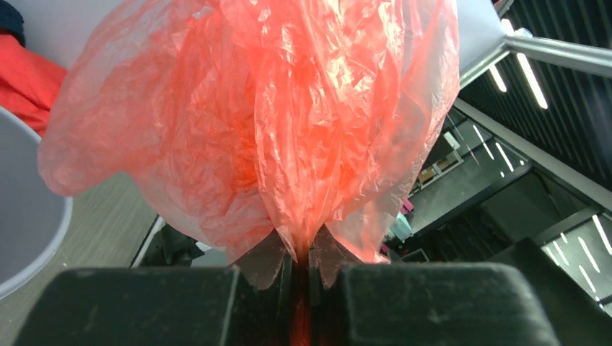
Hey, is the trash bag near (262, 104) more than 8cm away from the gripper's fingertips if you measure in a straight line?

No

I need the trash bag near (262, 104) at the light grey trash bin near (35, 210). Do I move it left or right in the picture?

Left

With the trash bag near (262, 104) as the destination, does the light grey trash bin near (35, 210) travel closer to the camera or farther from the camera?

Closer

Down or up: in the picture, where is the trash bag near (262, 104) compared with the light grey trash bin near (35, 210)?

Up

